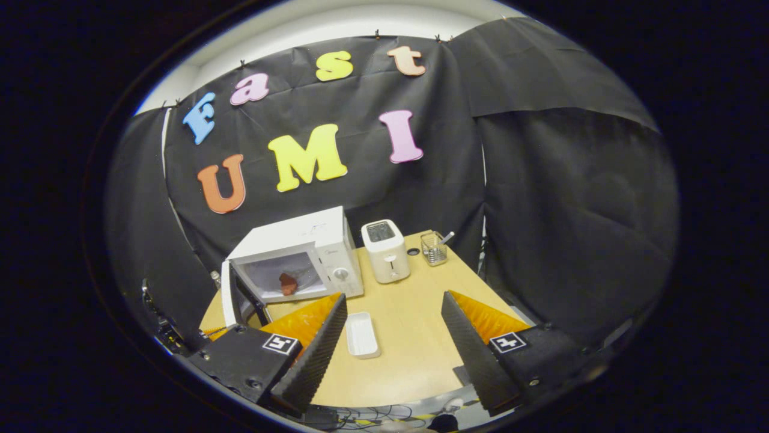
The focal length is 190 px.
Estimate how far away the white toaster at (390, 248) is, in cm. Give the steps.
Physical span ~ 11.6 cm
Edges: (369, 256), (404, 244)
Span in pixels = sqrt((404 - 369)**2 + (256 - 244)**2) = 37 px
Distance = focal length * physical span / span in pixels = 190 * 11.6 / 37 = 59.6 cm
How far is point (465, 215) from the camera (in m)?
1.020
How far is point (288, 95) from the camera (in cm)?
67.5
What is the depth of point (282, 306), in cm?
53.5
